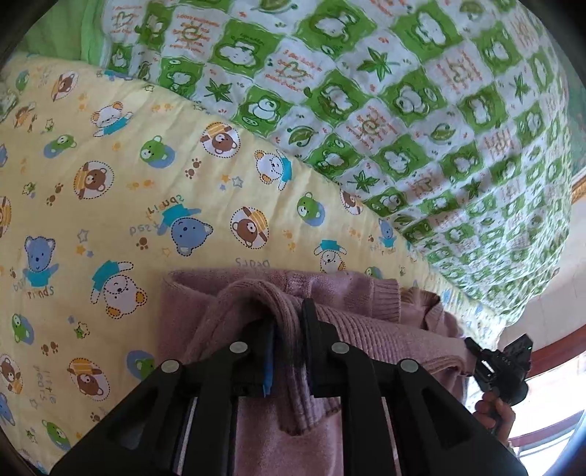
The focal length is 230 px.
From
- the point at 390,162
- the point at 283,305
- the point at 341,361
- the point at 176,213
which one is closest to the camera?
the point at 341,361

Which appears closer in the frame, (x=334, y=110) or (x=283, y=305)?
(x=283, y=305)

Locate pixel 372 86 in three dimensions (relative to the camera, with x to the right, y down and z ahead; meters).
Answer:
(0.066, -0.125, 0.136)

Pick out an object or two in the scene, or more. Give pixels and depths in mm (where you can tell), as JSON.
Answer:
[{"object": "mauve knit sweater", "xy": [366, 322]}, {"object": "padded yellow bear-print quilt", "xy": [147, 183], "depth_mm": 133}, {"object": "bulging green-and-white quilt", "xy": [366, 110], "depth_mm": 158}]

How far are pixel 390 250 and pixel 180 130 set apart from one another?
0.837 feet

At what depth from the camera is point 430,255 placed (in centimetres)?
32.1

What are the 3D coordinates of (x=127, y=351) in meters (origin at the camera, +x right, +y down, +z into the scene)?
(-0.103, 0.068, 0.105)

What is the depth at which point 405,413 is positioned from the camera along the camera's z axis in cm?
4.8

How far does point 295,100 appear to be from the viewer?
0.16 metres

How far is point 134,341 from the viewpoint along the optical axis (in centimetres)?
11.0

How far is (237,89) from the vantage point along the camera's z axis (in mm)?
155

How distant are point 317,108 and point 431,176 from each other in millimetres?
136

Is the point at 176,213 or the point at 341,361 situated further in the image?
the point at 176,213

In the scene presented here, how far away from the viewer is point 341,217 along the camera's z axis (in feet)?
0.72

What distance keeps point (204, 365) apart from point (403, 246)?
0.28 meters

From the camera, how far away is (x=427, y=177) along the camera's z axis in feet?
0.65

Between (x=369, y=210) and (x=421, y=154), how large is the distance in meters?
0.09

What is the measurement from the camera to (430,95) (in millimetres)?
124
